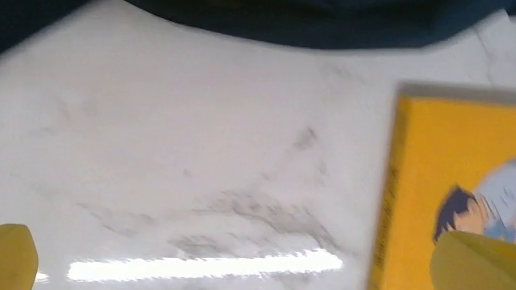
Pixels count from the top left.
I'm aiming for the orange-yellow book at <452, 190>: left or right from here? Answer in JSON.
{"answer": "right"}

Robot self-check: advance 70 millimeters in gripper direction; still short of the orange-yellow book at <452, 190>? Answer in JSON.
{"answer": true}

